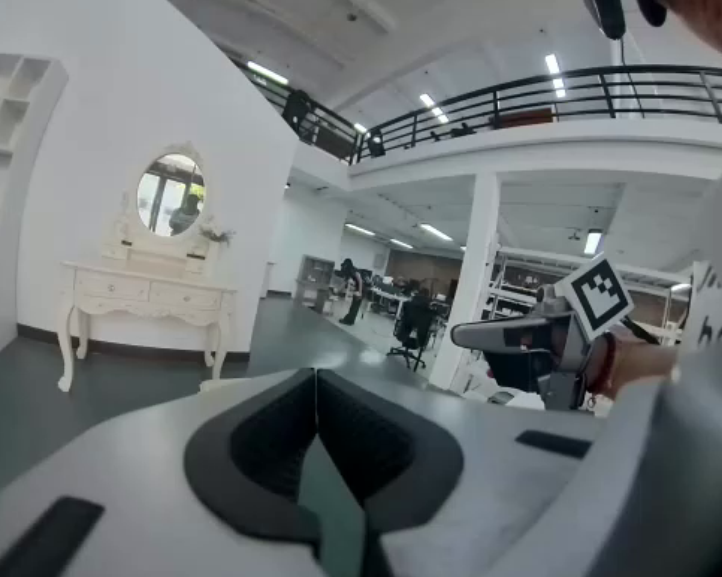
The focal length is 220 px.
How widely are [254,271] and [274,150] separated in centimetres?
93.8

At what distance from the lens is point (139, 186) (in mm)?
856

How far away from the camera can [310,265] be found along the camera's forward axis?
4.61 meters

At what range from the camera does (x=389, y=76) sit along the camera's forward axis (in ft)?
9.80

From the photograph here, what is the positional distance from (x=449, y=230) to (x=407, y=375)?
3.65 m

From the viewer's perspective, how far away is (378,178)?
11.061 ft

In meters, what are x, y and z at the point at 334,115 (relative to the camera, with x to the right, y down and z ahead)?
(-0.345, -2.915, 3.173)

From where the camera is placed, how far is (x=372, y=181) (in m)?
3.46

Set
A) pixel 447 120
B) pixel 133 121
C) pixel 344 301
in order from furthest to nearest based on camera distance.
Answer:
pixel 344 301 → pixel 447 120 → pixel 133 121

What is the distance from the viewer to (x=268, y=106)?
1.24 meters

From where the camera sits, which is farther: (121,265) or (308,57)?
(308,57)

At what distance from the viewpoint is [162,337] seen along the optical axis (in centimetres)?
121.5

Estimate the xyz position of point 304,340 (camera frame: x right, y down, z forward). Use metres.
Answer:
(-0.665, 0.631, 2.641)

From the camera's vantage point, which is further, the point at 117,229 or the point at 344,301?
the point at 344,301

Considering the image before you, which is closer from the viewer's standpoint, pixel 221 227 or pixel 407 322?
pixel 221 227

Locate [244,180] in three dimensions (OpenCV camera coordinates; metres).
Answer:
(-0.790, -0.753, 1.312)

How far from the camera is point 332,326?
358.5 centimetres

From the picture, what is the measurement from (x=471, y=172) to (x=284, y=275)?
140.69 inches

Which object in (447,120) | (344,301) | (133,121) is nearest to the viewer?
(133,121)

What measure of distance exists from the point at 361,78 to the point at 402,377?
16.540 feet

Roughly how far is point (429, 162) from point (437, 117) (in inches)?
30.71

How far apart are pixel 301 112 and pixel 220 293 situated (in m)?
3.37

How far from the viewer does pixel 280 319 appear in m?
3.12
